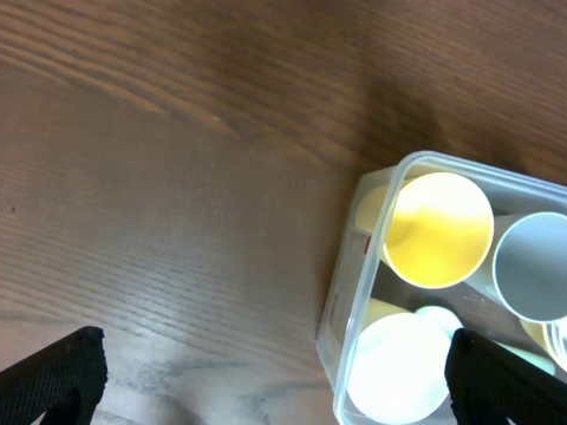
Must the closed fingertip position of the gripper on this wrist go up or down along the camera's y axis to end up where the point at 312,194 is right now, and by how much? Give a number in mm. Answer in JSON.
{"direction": "up", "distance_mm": 49}

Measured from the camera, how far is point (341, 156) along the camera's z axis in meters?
0.33

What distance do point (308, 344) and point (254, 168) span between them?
0.16 metres

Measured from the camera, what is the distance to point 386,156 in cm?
33.5

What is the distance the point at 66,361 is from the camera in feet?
0.27

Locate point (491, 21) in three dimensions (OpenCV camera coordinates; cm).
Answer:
(18.4, -16.9, 34.2)

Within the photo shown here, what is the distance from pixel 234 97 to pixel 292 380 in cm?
24.7

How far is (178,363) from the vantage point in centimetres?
31.9

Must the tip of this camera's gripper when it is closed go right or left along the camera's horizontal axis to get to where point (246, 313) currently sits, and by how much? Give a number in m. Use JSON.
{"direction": "left", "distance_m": 0.028}

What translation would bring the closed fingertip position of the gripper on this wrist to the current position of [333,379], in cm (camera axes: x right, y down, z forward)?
(3.8, 7.9, 16.4)

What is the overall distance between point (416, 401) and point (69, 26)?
1.217 ft

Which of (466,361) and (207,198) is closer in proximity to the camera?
(466,361)

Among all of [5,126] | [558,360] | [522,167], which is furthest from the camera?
[522,167]

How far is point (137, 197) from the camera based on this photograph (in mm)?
305

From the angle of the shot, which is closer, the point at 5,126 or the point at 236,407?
the point at 5,126

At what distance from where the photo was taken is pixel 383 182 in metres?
0.26

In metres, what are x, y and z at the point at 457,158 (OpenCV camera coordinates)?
(0.107, -0.033, 0.240)

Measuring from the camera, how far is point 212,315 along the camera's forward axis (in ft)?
1.05

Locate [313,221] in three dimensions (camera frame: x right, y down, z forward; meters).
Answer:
(0.025, 0.008, 0.329)

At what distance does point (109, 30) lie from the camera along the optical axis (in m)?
0.29

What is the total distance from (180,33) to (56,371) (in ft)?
0.94

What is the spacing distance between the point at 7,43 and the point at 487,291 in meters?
0.40

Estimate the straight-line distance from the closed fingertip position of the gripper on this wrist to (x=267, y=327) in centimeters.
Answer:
24.3

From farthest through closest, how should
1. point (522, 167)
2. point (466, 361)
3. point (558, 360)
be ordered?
point (522, 167)
point (558, 360)
point (466, 361)

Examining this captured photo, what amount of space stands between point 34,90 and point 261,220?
20.3cm

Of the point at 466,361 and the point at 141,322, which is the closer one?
the point at 466,361

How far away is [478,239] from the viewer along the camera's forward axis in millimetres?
261
